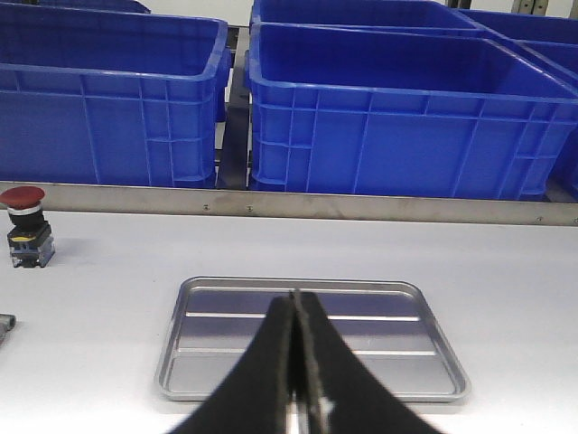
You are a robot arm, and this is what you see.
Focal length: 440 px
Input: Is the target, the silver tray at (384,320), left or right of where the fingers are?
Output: From what I can see, right.
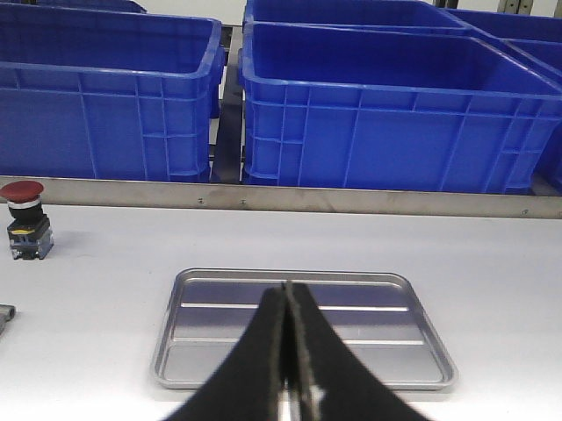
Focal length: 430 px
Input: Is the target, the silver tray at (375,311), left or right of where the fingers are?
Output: From what I can see, right.
